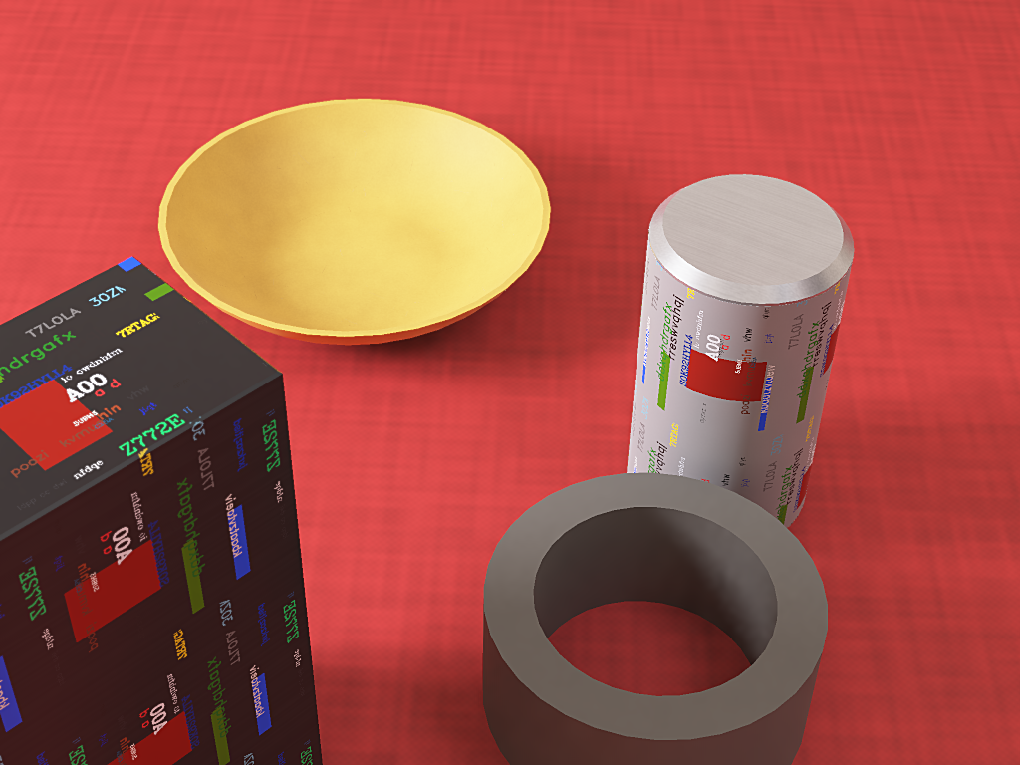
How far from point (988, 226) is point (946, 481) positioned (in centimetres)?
16.4

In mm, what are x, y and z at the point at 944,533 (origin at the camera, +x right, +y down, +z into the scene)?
(158, 55, 611)

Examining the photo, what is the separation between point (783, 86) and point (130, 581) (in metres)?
0.509

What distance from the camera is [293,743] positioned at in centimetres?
50.7

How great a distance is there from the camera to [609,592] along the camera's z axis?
0.580 meters

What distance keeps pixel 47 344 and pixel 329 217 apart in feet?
1.064

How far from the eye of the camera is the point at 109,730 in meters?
0.437

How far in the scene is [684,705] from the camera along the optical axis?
49.4cm

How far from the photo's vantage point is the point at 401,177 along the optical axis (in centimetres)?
74.7

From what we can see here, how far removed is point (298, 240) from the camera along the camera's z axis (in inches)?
28.44

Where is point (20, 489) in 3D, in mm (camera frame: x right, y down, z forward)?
(-111, 24, 382)

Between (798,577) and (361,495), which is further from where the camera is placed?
(361,495)

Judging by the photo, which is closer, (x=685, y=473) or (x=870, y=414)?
(x=685, y=473)

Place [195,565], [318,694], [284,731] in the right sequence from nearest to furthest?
[195,565]
[284,731]
[318,694]

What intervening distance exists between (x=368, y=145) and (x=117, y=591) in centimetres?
37.6

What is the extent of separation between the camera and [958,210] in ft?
2.470

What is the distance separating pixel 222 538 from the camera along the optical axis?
1.410ft
